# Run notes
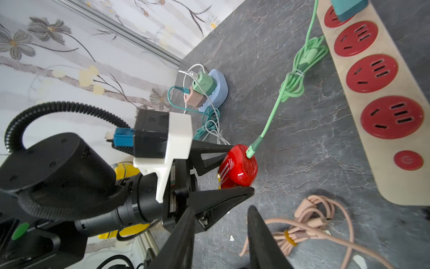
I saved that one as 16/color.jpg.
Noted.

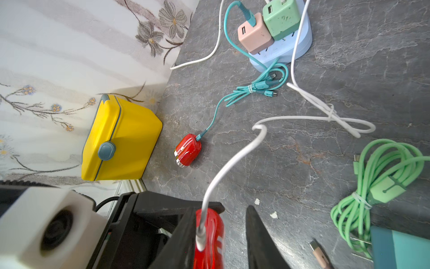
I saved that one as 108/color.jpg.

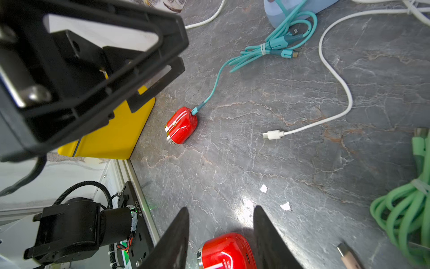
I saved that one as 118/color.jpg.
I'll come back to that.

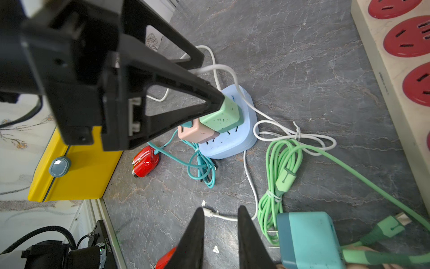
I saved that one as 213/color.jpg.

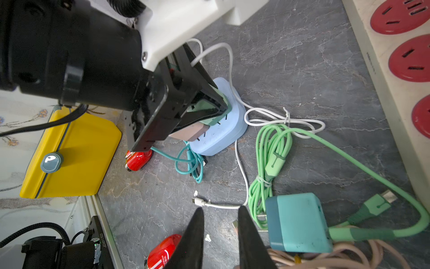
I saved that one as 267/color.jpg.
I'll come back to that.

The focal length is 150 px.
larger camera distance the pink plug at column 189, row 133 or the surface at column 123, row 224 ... the surface at column 123, row 224
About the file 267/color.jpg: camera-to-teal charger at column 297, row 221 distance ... 12.4 cm
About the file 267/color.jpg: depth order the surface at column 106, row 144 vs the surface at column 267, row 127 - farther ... the surface at column 106, row 144
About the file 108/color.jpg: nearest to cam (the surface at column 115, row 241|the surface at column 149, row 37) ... the surface at column 115, row 241
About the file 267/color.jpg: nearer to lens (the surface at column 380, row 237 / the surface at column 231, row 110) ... the surface at column 380, row 237
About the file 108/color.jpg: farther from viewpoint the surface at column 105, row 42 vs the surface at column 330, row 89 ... the surface at column 105, row 42
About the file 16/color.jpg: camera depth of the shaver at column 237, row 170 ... 17.0 cm
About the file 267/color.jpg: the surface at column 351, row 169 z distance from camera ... 14.0 cm
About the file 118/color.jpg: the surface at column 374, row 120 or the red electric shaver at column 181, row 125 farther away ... the red electric shaver at column 181, row 125
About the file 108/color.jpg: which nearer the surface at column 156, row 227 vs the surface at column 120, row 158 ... the surface at column 156, row 227
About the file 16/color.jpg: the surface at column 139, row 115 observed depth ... 11.4 cm
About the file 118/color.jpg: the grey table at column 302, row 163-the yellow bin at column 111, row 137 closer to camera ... the grey table
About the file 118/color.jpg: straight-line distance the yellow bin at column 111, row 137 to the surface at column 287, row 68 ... 43.6 cm
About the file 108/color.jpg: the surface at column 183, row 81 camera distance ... 47.4 cm
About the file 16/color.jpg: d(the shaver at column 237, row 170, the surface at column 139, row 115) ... 11.2 cm
